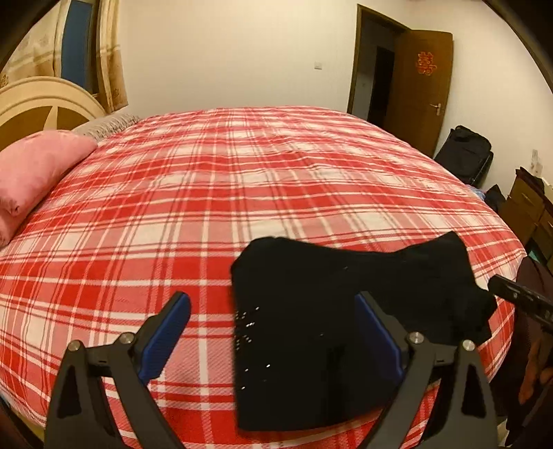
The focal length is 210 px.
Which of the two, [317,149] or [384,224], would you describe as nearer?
[384,224]

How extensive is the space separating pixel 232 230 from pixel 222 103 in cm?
179.3

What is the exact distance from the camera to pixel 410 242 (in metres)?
0.268

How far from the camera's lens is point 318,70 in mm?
1716

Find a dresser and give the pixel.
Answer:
(528, 207)

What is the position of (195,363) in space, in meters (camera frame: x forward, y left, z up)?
(0.148, 0.063, -0.108)

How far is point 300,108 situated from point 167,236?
1333 millimetres

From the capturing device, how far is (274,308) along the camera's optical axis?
0.151m

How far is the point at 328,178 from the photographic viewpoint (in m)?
0.409

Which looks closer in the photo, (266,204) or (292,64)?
(266,204)

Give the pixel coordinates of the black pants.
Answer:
(310, 311)

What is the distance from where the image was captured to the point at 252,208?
0.320m

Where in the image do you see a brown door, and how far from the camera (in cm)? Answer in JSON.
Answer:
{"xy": [418, 86], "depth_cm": 163.3}

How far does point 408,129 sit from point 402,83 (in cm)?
70.2

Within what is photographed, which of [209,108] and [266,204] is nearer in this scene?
[266,204]

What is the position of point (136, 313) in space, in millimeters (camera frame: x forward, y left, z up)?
(171, 134, -78)

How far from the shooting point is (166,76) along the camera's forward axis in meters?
1.222

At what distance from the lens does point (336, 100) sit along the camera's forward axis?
1985 mm

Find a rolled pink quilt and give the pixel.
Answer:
(31,169)

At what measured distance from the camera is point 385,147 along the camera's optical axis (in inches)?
26.43

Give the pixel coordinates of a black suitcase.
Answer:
(465, 155)

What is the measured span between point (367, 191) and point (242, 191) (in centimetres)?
24.0
